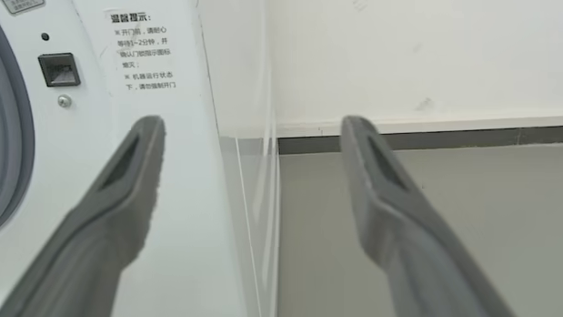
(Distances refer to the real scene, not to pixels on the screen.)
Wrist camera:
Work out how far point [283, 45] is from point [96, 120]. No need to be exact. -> 25 inches
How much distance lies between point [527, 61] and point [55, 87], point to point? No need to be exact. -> 34 inches
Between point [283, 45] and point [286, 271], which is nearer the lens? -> Point [286, 271]
